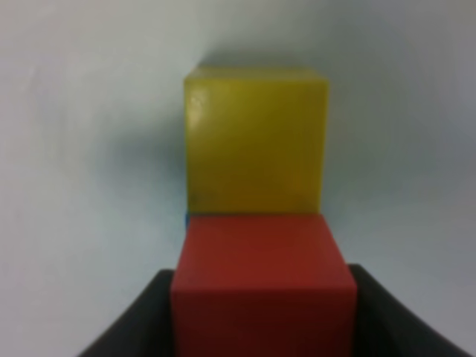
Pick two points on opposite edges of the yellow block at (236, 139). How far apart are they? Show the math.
Actual span ~ 3.9 cm
Endpoints: (186, 139), (323, 141)
Span in the image = sqrt((323 - 186)**2 + (141 - 139)**2) = 137 px
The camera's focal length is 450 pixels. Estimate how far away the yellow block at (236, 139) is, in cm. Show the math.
Distance from the camera = focal length * actual span / span in the image = 450 * 3.9 / 137 = 12.8 cm
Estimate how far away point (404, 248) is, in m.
0.18
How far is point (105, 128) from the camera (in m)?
0.16
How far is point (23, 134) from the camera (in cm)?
16.5
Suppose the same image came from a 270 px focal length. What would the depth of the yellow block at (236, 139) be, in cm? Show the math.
Distance from the camera = focal length * actual span / span in the image = 270 * 3.9 / 137 = 7.7 cm
